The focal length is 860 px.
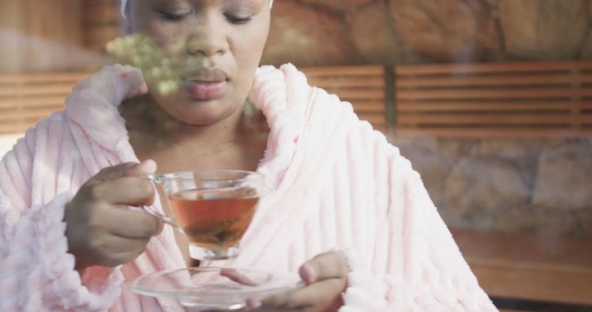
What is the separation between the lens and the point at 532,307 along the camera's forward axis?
1195 mm

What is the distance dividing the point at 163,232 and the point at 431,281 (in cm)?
23

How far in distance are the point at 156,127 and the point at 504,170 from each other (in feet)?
1.65

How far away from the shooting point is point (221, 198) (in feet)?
2.03

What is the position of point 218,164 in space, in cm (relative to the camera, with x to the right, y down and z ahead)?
(-7, 1, 75)

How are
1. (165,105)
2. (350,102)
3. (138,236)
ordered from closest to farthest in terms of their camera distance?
(138,236), (165,105), (350,102)

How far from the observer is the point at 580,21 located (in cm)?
101

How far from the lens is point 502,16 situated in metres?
1.04

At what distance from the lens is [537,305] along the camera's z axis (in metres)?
1.18

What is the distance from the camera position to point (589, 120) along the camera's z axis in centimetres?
103

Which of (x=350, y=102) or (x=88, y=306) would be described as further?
(x=350, y=102)

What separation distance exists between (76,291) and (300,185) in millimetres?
218

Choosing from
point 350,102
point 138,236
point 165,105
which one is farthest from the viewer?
point 350,102

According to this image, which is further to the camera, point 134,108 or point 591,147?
point 591,147

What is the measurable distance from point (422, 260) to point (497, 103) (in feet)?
1.18

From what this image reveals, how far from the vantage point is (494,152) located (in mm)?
1105

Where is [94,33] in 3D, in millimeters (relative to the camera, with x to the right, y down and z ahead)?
(-212, -129, 893)

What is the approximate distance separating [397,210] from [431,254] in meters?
0.05

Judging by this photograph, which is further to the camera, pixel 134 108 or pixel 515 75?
pixel 515 75

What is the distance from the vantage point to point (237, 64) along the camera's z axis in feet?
2.31

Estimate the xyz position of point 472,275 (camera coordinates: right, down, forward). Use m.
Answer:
(0.16, 0.11, 0.82)

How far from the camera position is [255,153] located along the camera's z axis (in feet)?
2.52

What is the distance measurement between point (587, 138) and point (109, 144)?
1.91 feet
